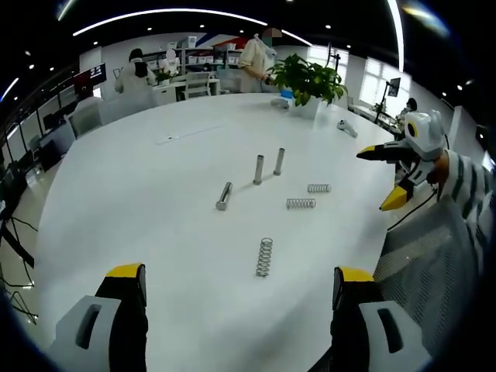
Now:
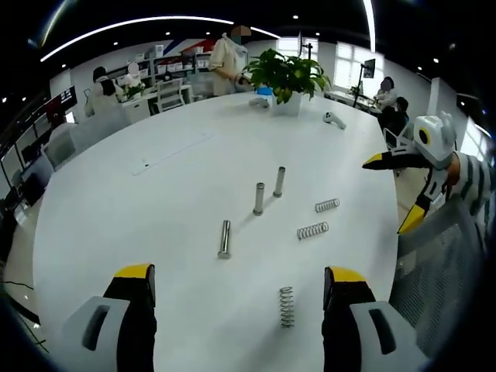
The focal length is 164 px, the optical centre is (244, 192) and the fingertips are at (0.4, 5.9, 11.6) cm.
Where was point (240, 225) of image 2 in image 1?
[239, 190]
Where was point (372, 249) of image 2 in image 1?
[356, 232]
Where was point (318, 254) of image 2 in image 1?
[304, 224]
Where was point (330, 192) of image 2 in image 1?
[325, 179]
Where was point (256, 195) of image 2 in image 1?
[257, 166]
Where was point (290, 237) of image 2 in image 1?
[280, 205]
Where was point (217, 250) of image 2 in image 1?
[216, 201]
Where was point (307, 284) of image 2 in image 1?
[287, 243]
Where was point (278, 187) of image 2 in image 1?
[278, 166]
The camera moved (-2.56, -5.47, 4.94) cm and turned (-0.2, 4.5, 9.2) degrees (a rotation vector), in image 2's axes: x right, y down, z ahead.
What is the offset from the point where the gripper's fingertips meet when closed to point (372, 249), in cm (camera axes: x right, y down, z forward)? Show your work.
Match in image 1: (356, 232)
Lens distortion: too large to triangulate
Estimated depth ≈ 19.9 cm
Right of the camera ≈ 21.3 cm
Down from the camera ≈ 9.5 cm
From the fingertips = (right, down, depth) − fingertips = (21.3, 9.5, 19.9) − (0.4, 5.9, 11.6) = (20.9, 3.6, 8.3) cm
Between the fingers? no
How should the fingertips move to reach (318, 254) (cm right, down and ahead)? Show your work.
Match in image 1: (304, 224)
Lens distortion: too large to triangulate
Estimated depth ≈ 20.7 cm
Right of the camera ≈ 10.8 cm
Down from the camera ≈ 8.9 cm
From the fingertips = (right, down, depth) − fingertips = (10.8, 8.9, 20.7) − (0.4, 5.9, 11.6) = (10.4, 3.0, 9.1) cm
Between the fingers? no
